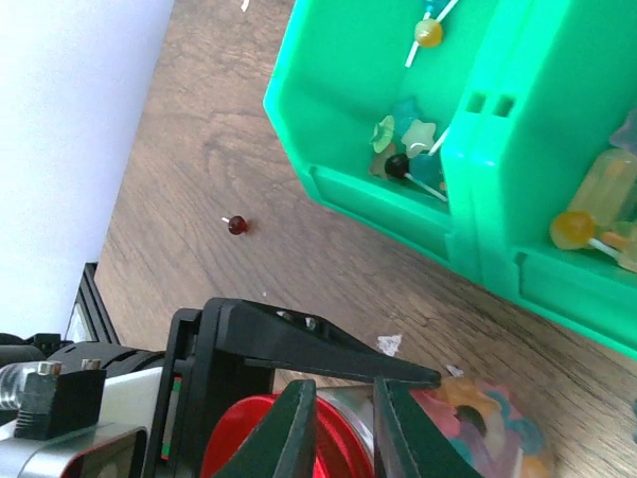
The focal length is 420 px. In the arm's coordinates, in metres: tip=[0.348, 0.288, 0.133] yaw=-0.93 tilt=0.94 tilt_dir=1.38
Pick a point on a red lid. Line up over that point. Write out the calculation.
Red lid: pixel (342, 468)
Where the gripper would land: (528, 372)
Error right in the image: about -0.002 m
Error up in the image: about -0.015 m
Image right, in the arm's axes = (cos(yaw), sin(yaw)) = (cos(-0.93), sin(-0.93)) = (0.598, -0.802)
Image up, in the arm's axes = (-sin(yaw), cos(yaw)) = (0.802, 0.598)
Move = error right * image right + error up * image up = -0.002 * (0.598, -0.802) + (-0.015) * (0.802, 0.598) = (-0.013, -0.007) m
Target = tip + move = (0.348, 0.288) + (-0.013, -0.007) = (0.335, 0.281) m
Length of the move = sqrt((-0.013)^2 + (-0.007)^2) = 0.015 m
Lined up before the move (within 0.02 m)? 0.015 < 0.02, so yes
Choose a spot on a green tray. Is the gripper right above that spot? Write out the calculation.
Green tray: pixel (531, 80)
Where the gripper would land: (528, 372)
Error right in the image: about 0.036 m
Error up in the image: about 0.084 m
Image right, in the arm's axes = (cos(yaw), sin(yaw)) = (cos(-0.93), sin(-0.93)) = (0.598, -0.802)
Image up, in the arm's axes = (-sin(yaw), cos(yaw)) = (0.802, 0.598)
Move = error right * image right + error up * image up = 0.036 * (0.598, -0.802) + 0.084 * (0.802, 0.598) = (0.089, 0.021) m
Target = tip + move = (0.348, 0.288) + (0.089, 0.021) = (0.437, 0.309) m
Length of the move = sqrt(0.089^2 + 0.021^2) = 0.091 m
Lined up (within 0.02 m)? 0.091 >= 0.02, so no
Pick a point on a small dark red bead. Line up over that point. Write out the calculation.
Small dark red bead: pixel (236, 223)
Where the gripper would land: (528, 372)
Error right in the image: about -0.218 m
Error up in the image: about 0.108 m
Image right, in the arm's axes = (cos(yaw), sin(yaw)) = (cos(-0.93), sin(-0.93)) = (0.598, -0.802)
Image up, in the arm's axes = (-sin(yaw), cos(yaw)) = (0.802, 0.598)
Move = error right * image right + error up * image up = -0.218 * (0.598, -0.802) + 0.108 * (0.802, 0.598) = (-0.044, 0.239) m
Target = tip + move = (0.348, 0.288) + (-0.044, 0.239) = (0.304, 0.527) m
Length of the move = sqrt((-0.044)^2 + 0.239^2) = 0.243 m
Lined up before the move (within 0.02 m)? 0.243 >= 0.02, so no
